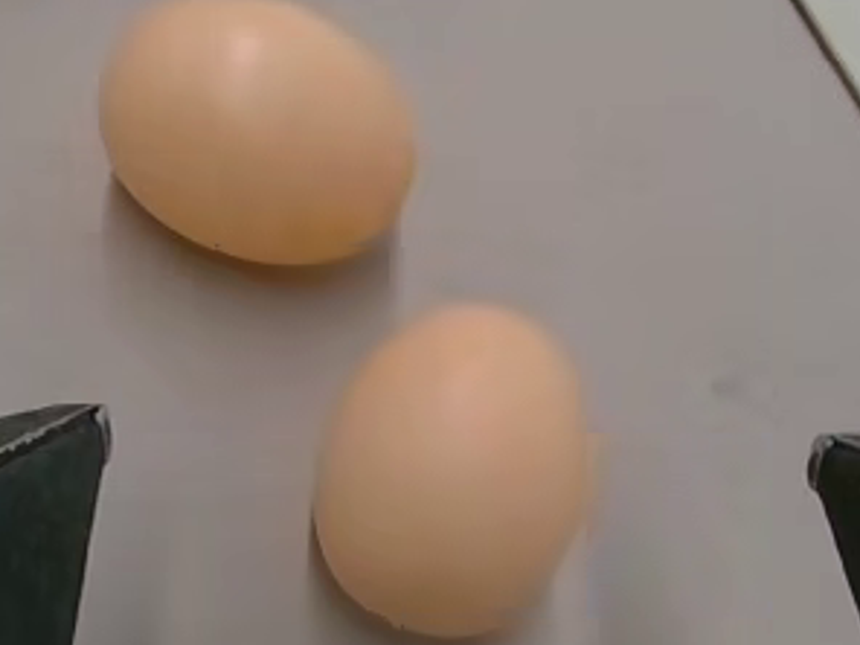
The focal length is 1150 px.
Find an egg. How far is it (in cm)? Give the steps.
Position in the image: (257, 126)
Opposite edges: (106, 68), (408, 188)
Size in pixels = sqrt((408 - 106)**2 + (188 - 68)**2) = 325 px
Real size ~ 4.6 cm
Depth = focal length * real size / size in pixels = 1150 * 4.6 / 325 = 16.3 cm
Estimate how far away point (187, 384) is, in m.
0.164
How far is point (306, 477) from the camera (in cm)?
16.4
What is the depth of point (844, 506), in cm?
9.7
